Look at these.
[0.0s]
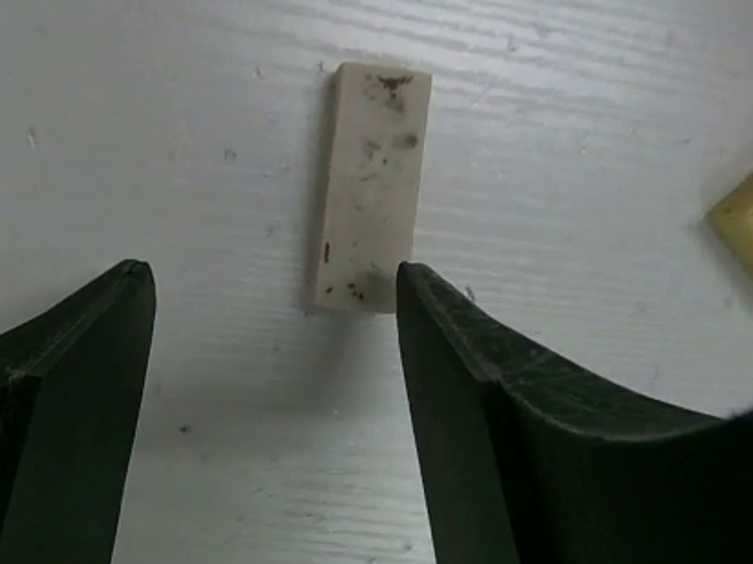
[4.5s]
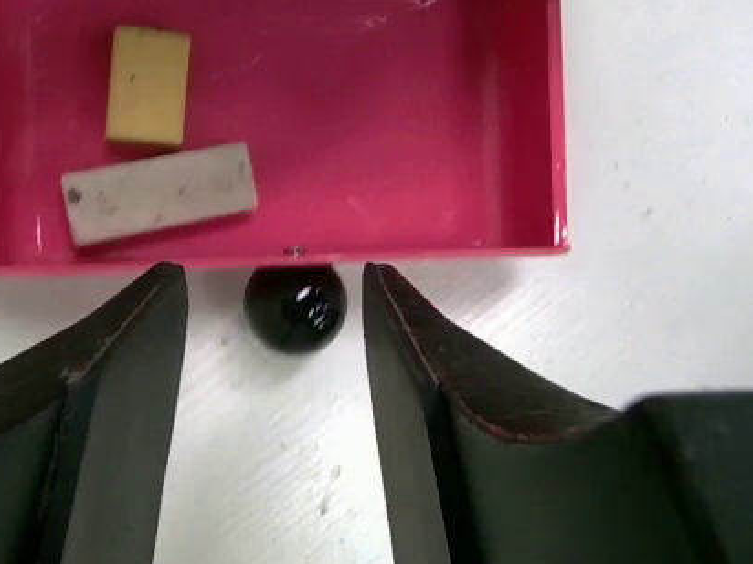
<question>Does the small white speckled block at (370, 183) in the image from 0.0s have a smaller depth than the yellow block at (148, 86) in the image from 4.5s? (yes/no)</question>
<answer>Yes.</answer>
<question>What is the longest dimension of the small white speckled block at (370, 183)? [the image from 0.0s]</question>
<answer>53 mm.</answer>
